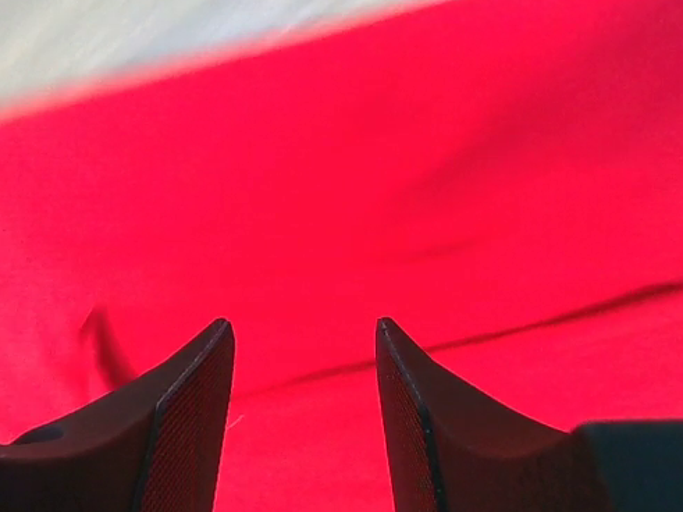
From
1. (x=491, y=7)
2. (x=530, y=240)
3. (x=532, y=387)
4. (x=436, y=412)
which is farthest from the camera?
(x=532, y=387)

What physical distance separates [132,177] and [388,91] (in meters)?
0.111

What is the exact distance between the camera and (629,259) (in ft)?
0.659

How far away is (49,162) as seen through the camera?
0.740ft

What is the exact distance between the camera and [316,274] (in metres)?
0.226

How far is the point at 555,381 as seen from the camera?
8.79 inches

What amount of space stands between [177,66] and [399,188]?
3.82 inches

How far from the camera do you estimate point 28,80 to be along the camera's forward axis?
22.0cm

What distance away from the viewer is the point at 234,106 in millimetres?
208

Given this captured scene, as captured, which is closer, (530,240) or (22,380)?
(530,240)

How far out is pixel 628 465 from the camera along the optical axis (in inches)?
1.29

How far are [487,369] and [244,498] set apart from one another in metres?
0.143

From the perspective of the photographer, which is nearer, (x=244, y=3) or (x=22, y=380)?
(x=244, y=3)

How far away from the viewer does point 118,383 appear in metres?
0.262

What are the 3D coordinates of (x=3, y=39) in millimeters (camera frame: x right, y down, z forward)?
(-138, -88, 216)

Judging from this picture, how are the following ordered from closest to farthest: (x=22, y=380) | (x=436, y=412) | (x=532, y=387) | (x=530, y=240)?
1. (x=436, y=412)
2. (x=530, y=240)
3. (x=532, y=387)
4. (x=22, y=380)

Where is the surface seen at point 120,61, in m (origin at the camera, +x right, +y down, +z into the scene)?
(-0.087, -0.076, 0.211)

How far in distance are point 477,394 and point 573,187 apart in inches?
5.00

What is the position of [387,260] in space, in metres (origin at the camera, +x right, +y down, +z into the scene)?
(0.018, 0.002, 0.218)

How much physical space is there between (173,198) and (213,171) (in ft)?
0.072

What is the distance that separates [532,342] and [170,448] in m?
0.166

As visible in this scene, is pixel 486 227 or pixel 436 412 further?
pixel 486 227

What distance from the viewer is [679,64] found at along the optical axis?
177 millimetres
